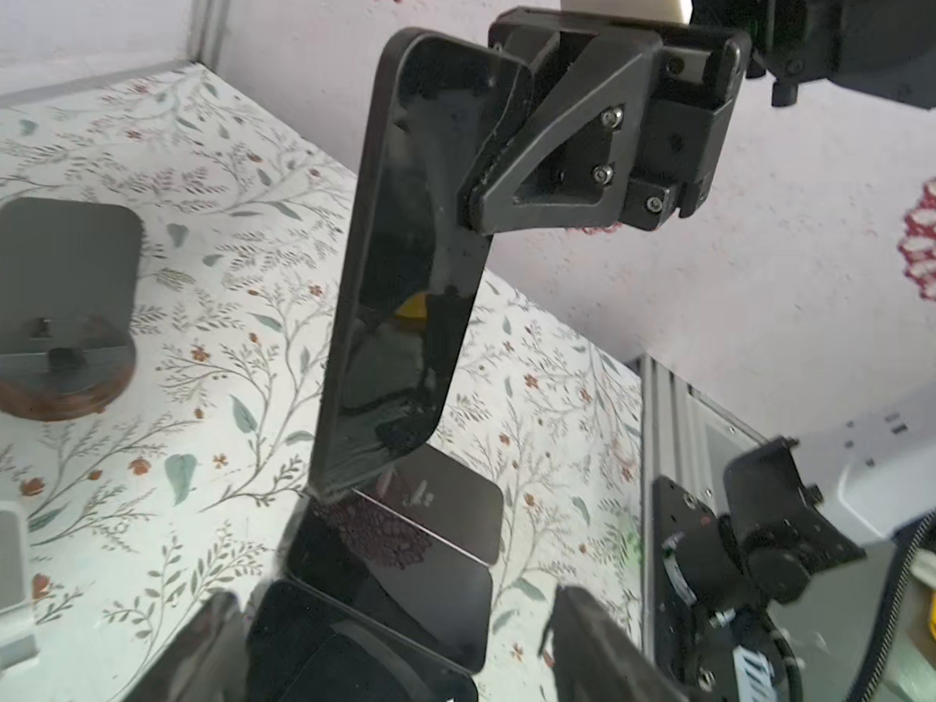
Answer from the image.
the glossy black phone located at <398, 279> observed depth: 17 cm
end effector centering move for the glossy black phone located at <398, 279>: left: 0 cm / up: 2 cm
